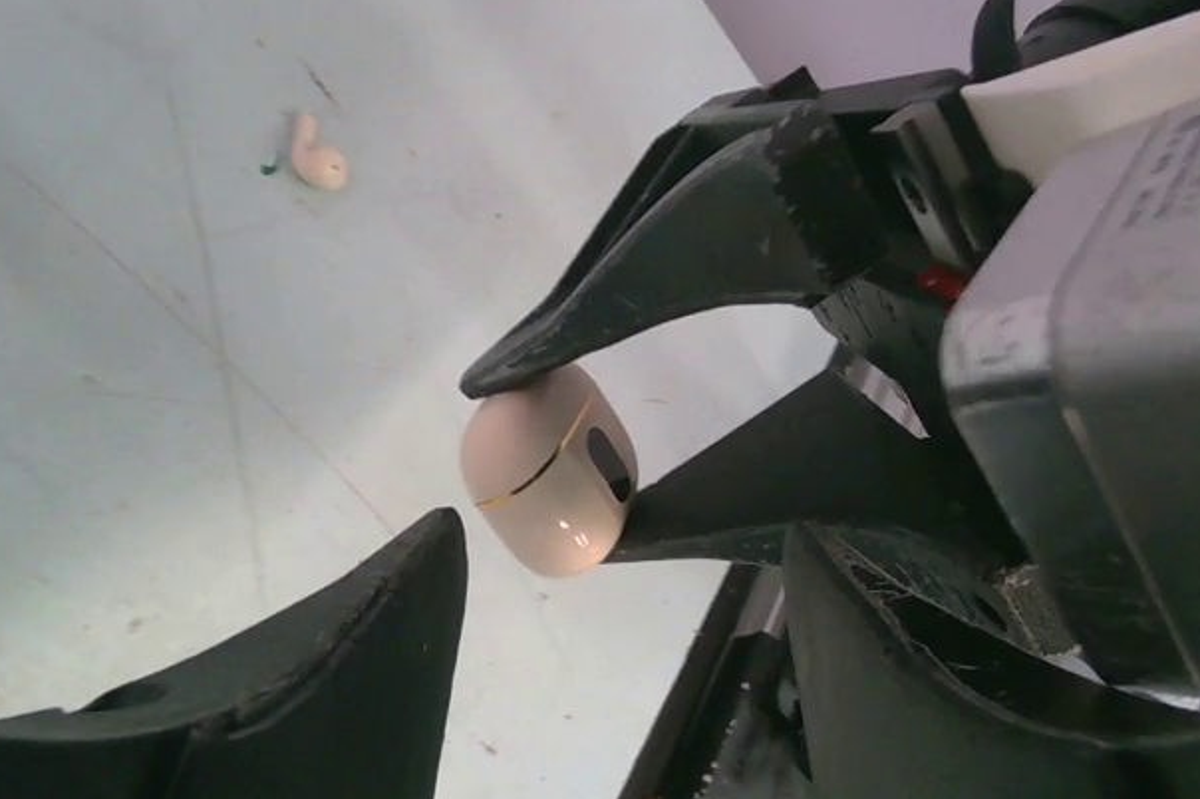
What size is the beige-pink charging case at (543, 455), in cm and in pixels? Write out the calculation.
True size ≈ 4.2 cm
Opposite edges: (512, 392), (597, 563)
Apparent size = √((597 - 512)² + (563 - 392)²) = 191 px
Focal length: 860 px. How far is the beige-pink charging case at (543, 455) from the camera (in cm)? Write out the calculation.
Distance from the camera = focal length × true size / apparent size = 860 × 4.2 / 191 = 18.9 cm
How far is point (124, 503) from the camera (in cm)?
23.4
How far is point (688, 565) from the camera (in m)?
0.385
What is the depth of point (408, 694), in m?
0.120
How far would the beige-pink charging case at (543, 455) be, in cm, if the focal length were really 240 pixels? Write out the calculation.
Distance from the camera = focal length × true size / apparent size = 240 × 4.2 / 191 = 5.3 cm
